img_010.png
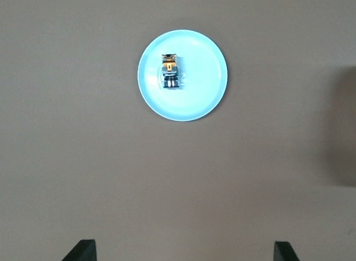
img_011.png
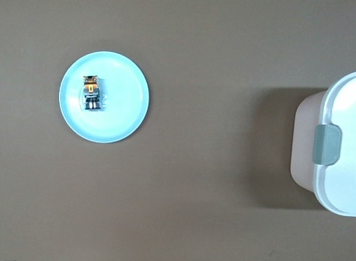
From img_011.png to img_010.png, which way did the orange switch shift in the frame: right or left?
Right
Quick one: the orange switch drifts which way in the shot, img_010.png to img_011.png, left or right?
Left
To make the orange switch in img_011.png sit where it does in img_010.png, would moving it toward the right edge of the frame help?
Yes
